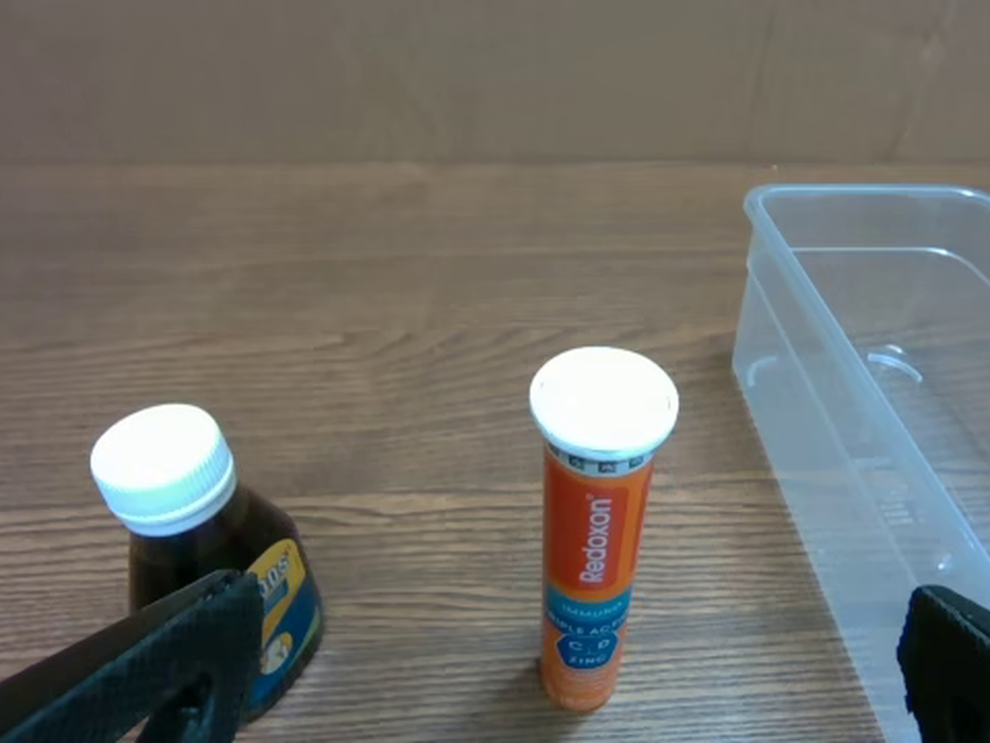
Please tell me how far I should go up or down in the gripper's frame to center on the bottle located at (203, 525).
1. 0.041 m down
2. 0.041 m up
1. 0.041 m down
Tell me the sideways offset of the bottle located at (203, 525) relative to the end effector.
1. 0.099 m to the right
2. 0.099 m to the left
2. 0.099 m to the left
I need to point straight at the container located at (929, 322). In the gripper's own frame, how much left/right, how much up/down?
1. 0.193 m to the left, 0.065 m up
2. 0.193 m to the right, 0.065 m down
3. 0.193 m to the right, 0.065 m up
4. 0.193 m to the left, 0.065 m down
2. 0.193 m to the right, 0.065 m down
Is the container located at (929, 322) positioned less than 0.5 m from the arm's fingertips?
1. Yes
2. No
1. Yes
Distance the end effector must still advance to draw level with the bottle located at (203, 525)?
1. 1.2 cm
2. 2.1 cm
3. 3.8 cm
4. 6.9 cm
4. 6.9 cm
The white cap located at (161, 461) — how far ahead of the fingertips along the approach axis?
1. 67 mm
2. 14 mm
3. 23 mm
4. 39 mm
1. 67 mm
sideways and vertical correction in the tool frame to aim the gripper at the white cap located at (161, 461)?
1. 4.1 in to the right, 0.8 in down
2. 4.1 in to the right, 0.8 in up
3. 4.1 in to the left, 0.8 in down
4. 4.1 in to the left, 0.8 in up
3. 4.1 in to the left, 0.8 in down
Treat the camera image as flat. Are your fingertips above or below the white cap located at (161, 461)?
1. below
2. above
1. below
